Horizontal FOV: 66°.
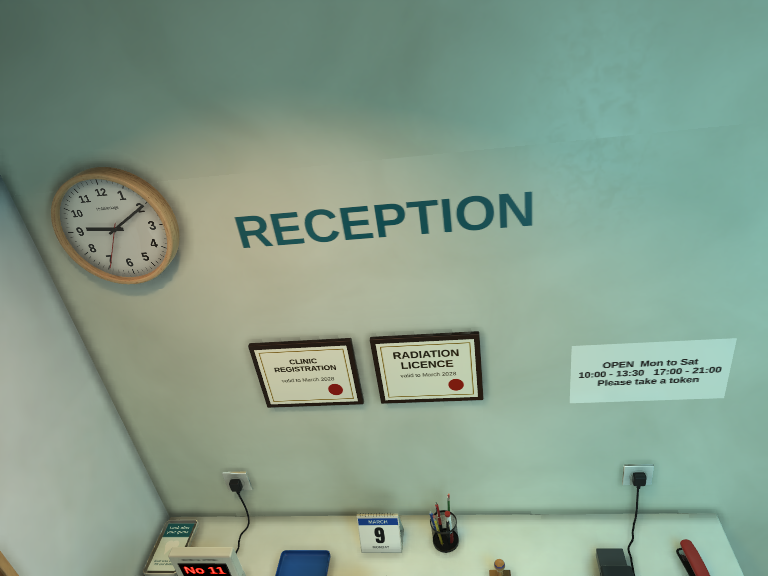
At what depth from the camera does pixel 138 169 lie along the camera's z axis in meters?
1.397

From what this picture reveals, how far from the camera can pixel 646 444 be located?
1.705m

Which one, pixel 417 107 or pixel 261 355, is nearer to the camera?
pixel 417 107

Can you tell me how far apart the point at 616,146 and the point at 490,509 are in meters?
1.217

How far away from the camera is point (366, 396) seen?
170.8 cm

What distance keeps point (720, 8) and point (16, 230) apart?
1.631 metres

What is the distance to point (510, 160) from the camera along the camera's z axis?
1.301 m

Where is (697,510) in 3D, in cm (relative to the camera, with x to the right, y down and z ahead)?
(96.5, 68.5, 182.9)

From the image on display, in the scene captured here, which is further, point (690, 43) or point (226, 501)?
point (226, 501)

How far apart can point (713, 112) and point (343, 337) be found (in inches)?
39.45

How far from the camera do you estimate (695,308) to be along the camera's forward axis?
4.769 feet

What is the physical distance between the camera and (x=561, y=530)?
72.57 inches

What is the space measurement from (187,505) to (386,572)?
29.15 inches

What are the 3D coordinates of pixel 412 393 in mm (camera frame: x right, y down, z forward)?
(80, 296, 1665)

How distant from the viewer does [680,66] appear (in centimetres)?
116.9

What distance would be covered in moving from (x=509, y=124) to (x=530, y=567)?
4.209ft

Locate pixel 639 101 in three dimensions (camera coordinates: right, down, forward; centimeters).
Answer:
(52.1, -38.0, 121.1)

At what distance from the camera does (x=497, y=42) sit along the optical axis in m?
1.177

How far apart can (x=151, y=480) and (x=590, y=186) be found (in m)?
1.665

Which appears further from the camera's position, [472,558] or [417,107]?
[472,558]

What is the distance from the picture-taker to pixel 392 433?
5.831ft

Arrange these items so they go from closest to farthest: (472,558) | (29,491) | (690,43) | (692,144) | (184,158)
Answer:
(690,43), (692,144), (184,158), (29,491), (472,558)

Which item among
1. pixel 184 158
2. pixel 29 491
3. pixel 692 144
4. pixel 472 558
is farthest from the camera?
pixel 472 558
